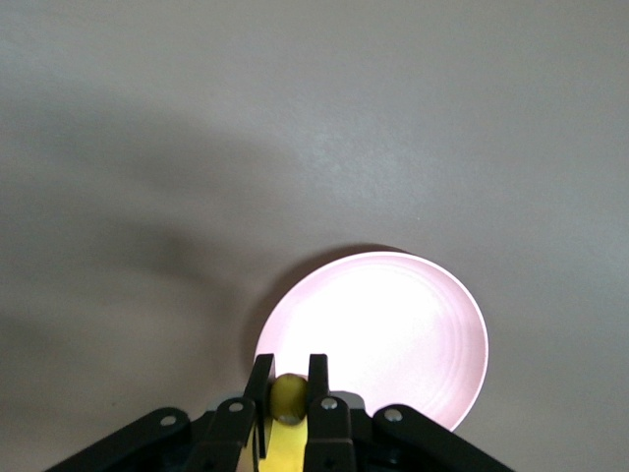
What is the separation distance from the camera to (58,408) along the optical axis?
309 millimetres

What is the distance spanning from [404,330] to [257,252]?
0.14 meters

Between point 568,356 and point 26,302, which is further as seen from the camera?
point 568,356

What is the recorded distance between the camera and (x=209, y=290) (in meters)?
0.30

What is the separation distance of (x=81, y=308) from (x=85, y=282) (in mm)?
21

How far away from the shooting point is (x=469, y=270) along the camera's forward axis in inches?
12.92

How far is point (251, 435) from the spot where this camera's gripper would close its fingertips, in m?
0.06

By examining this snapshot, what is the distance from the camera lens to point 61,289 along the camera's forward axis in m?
0.29

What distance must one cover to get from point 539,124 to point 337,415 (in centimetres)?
30.1

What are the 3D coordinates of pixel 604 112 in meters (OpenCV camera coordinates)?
(0.240, -0.104, 0.314)

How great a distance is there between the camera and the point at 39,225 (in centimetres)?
27.8

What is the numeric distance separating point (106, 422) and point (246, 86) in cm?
29.6

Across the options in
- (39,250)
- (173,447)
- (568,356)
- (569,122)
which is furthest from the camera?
(568,356)

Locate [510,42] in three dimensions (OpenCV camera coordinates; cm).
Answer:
(15.0, -15.1, 29.2)

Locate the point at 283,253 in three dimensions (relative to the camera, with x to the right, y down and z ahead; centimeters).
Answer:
(-2.7, 1.2, 30.5)

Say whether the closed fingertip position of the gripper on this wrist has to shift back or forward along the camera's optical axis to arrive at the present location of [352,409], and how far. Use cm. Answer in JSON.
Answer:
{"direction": "back", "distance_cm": 4.0}

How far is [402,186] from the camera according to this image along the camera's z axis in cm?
30.5

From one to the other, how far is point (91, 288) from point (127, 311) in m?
0.03

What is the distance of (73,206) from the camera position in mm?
279

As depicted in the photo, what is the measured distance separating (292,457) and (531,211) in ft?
0.95

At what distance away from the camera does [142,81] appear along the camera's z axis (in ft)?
0.88

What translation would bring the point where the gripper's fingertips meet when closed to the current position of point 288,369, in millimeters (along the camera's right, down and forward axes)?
(-13, 49, 149)

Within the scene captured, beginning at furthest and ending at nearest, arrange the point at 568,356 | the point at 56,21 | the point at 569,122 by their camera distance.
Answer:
1. the point at 568,356
2. the point at 569,122
3. the point at 56,21

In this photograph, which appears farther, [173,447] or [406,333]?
[406,333]

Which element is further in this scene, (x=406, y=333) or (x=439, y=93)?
(x=406, y=333)

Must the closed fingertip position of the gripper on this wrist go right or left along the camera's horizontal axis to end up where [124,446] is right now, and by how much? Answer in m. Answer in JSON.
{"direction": "left", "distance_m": 0.039}

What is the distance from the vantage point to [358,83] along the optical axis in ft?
0.94
